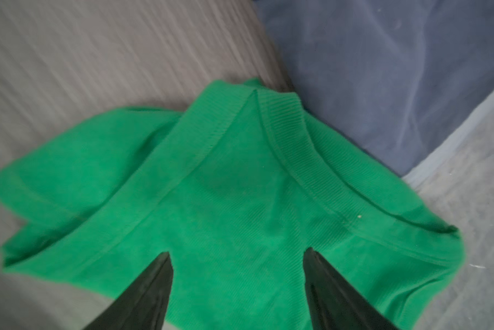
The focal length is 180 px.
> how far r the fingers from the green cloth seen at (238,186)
Roughly 4.8 cm
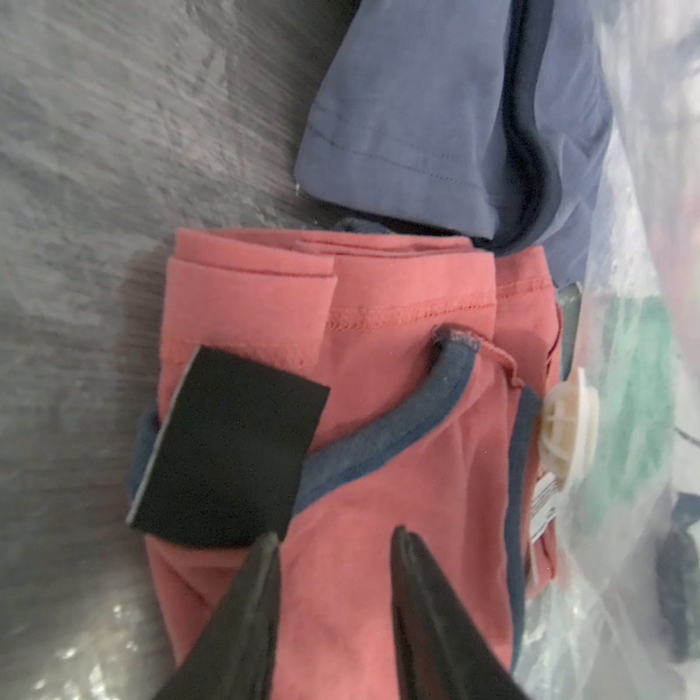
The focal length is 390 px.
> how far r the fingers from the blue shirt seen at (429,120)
Roughly 13.2 cm
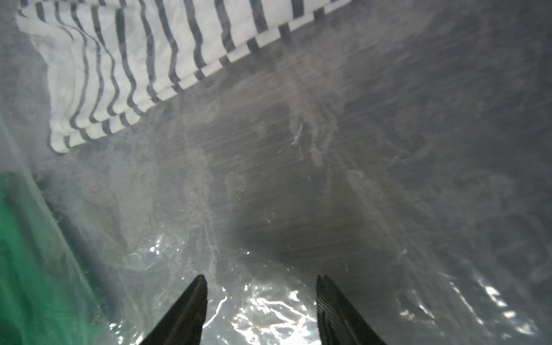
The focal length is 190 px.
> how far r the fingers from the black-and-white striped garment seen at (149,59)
Roughly 15.1 cm
